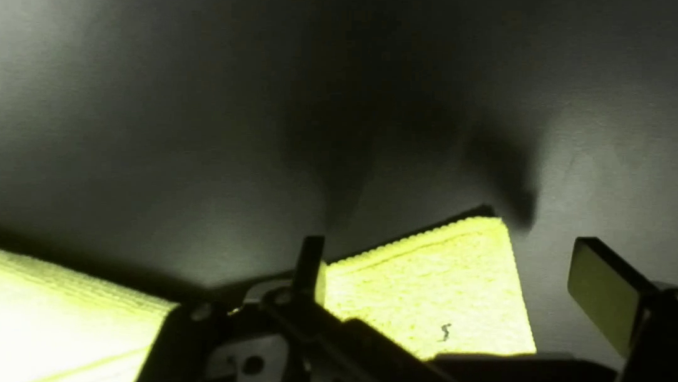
Depth reading at the spot at (123, 322)? Round it.
18 centimetres

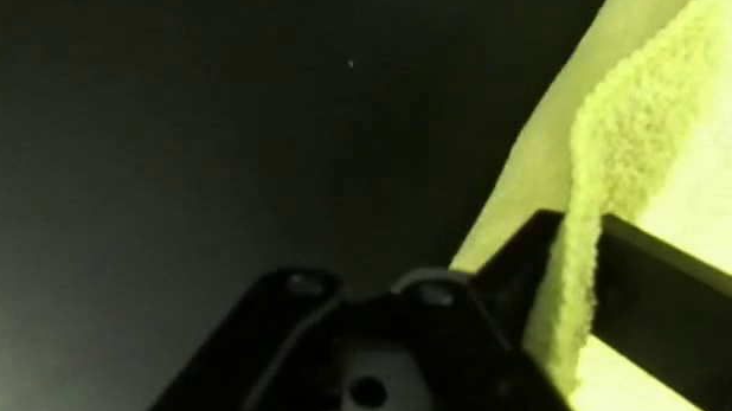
Depth reading at the spot at (500, 155)? Round it.
26 centimetres

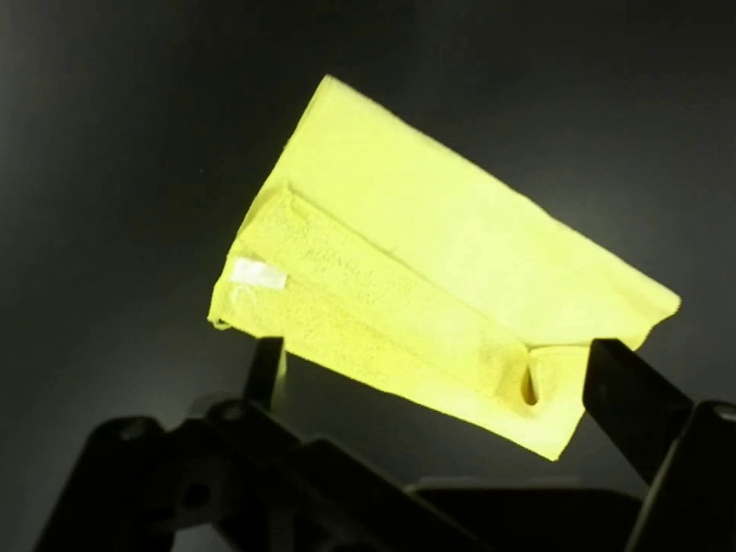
Depth reading at the white label seen at (257, 273)? Round it.
39 centimetres

